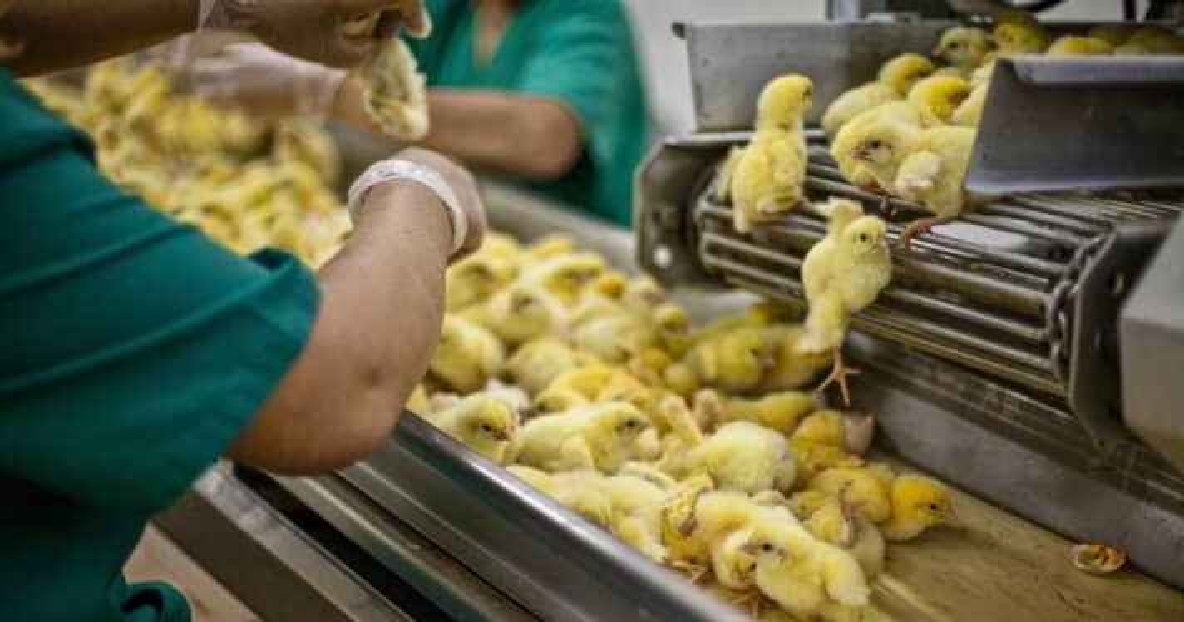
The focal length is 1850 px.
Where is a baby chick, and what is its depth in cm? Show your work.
Location: (842, 281)
Endpoints: (818, 389), (858, 205)
Span in pixels = sqrt((858 - 818)**2 + (389 - 205)**2) = 188 px
Real span ~ 11.5 cm
Depth = focal length * real span / span in pixels = 1850 * 11.5 / 188 = 113.2 cm
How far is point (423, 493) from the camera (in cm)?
110.4
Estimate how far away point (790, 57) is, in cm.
123.6
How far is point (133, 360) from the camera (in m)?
0.889
